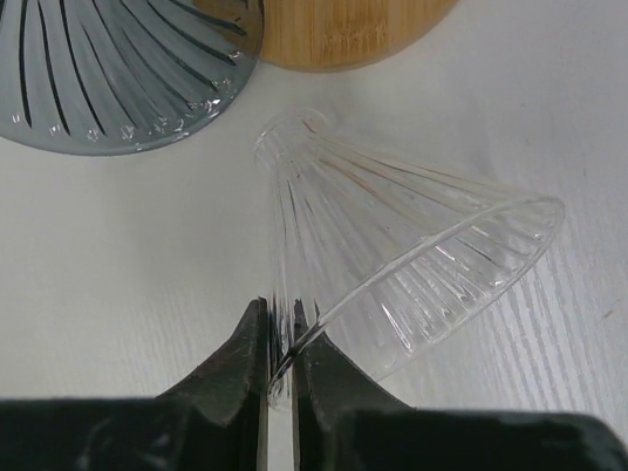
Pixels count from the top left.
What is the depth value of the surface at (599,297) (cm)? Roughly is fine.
17 cm

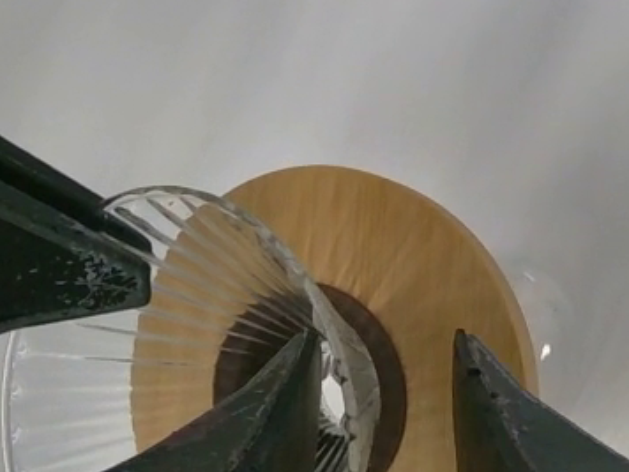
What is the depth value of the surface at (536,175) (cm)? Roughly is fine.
29 cm

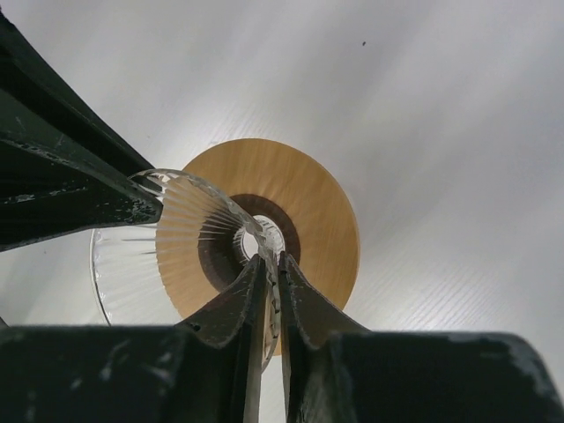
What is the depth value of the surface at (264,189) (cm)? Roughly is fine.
18 cm

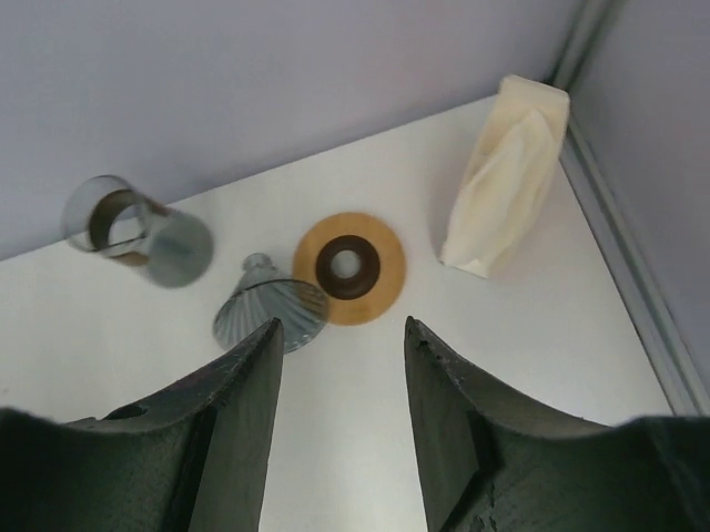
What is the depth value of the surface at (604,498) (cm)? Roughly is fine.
4 cm

